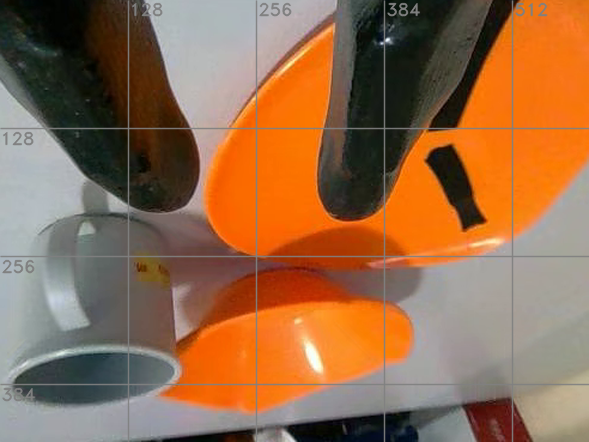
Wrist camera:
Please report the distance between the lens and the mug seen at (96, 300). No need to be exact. around 0.22 m
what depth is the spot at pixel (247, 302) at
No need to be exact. around 0.28 m
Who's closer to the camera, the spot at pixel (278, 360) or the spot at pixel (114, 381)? the spot at pixel (114, 381)
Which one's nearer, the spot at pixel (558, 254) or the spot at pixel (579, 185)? the spot at pixel (579, 185)
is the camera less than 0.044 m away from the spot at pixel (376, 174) nope
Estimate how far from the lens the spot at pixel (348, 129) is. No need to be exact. around 0.07 m
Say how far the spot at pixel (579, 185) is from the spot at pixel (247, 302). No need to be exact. around 0.24 m
